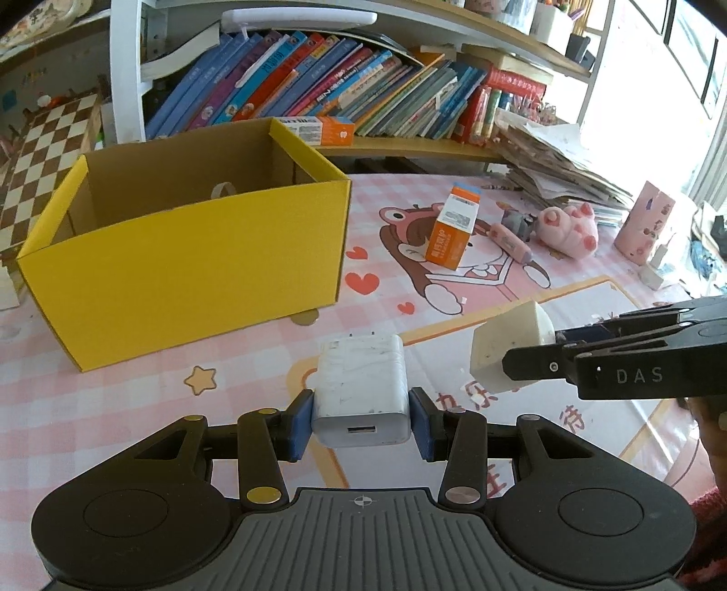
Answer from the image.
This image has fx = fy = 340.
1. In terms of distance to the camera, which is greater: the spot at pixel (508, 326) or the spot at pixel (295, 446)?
The spot at pixel (508, 326)
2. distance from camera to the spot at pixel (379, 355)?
5.8 in
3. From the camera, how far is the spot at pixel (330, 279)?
11.0 in
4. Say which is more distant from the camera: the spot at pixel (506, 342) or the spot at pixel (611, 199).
The spot at pixel (611, 199)
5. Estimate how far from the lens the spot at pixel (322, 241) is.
9.7 in
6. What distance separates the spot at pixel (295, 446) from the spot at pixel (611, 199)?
29.4 in
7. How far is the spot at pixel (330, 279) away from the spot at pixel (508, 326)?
5.8 in
